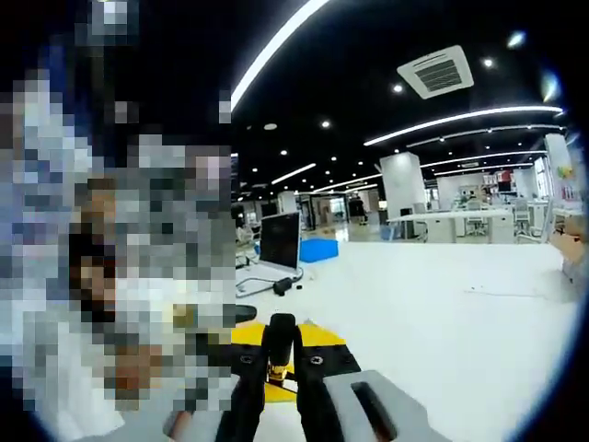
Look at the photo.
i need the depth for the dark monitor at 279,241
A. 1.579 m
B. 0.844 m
B.

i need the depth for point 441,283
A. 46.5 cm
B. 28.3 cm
A.

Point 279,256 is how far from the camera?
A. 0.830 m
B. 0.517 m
A.

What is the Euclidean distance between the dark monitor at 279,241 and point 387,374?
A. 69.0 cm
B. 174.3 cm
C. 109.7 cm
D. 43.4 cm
A.

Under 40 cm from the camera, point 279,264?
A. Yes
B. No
B.

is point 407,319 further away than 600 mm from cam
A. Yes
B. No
B.

